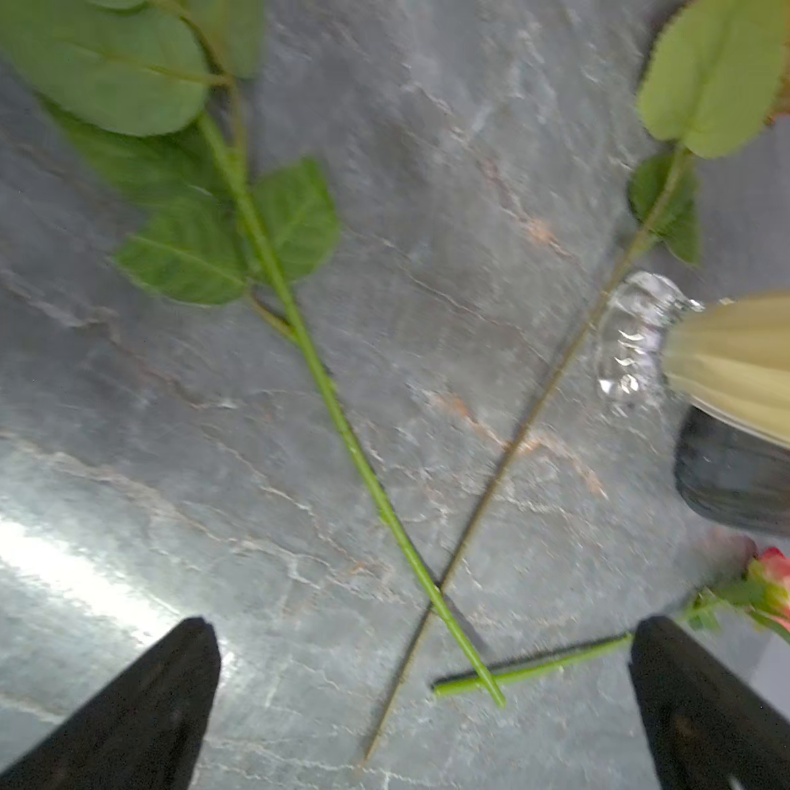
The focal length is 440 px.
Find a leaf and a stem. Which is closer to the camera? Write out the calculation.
Leaf: at (716, 64), depth ≈ 24.7 cm
Stem: at (234, 174), depth ≈ 14.6 cm
Comparison: 14.6 < 24.7
Closer to the camera: stem
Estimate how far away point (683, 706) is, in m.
0.076
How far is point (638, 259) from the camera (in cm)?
29.2
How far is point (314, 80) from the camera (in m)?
0.165
